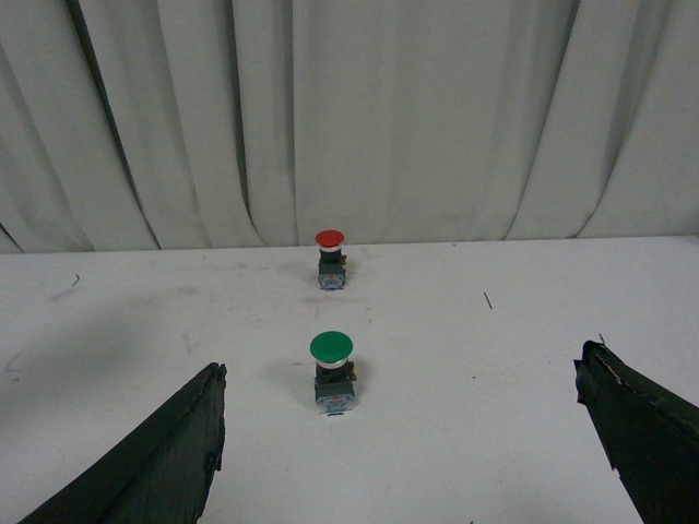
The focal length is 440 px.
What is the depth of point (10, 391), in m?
0.457
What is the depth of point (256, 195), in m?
0.641
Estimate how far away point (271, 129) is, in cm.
58.2
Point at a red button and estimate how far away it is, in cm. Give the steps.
Location: (329, 239)
Opposite edges: (316, 239), (343, 239)
Size in the image = 343 - 316 = 27 px
True size ≈ 3.5 cm
Distance from the camera = focal length × true size / size in the image = 440 × 3.5 / 27 = 57.0 cm
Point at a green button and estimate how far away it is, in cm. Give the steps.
Location: (331, 346)
Opposite edges: (310, 347), (352, 347)
Size in the image = 352 - 310 = 42 px
True size ≈ 3.9 cm
Distance from the camera = focal length × true size / size in the image = 440 × 3.9 / 42 = 40.9 cm
